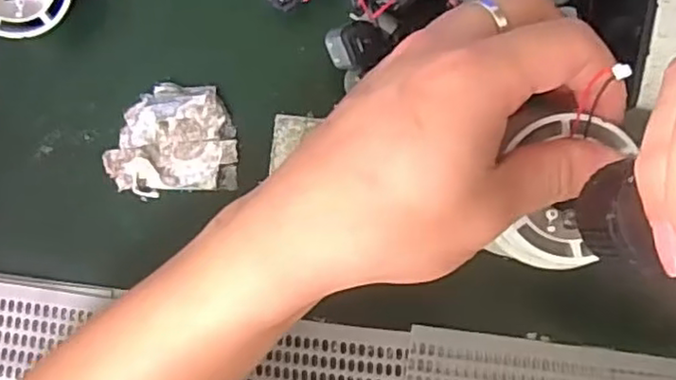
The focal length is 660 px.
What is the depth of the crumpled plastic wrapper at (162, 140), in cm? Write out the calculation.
Endpoints: (103, 153), (238, 153)
True size ≈ 6.9 cm
Size in pixels = 238 − 103 = 135 px
Depth = focal length × true size ÷ size in pixels = 660 × 6.9 ÷ 135 = 33.7 cm
